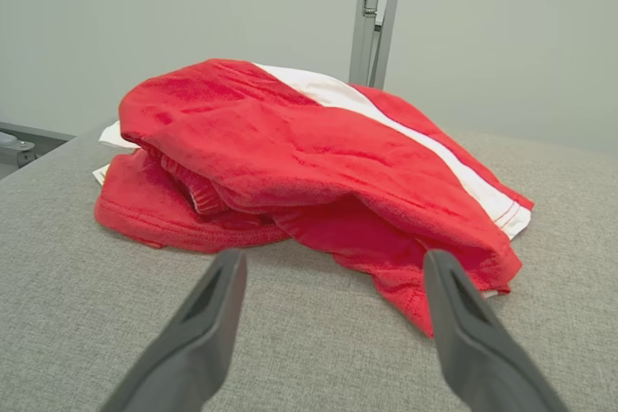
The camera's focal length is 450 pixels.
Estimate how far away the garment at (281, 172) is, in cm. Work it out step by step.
Real span ≈ 23.4 cm
Edges: (119, 121), (510, 246)
Apparent span = sqrt((510 - 119)^2 + (246 - 121)^2) = 410 px
Distance = focal length * real span / apparent span = 450 * 23.4 / 410 = 25.7 cm
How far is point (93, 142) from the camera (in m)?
0.413
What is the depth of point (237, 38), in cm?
76.5
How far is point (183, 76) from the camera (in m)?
0.297
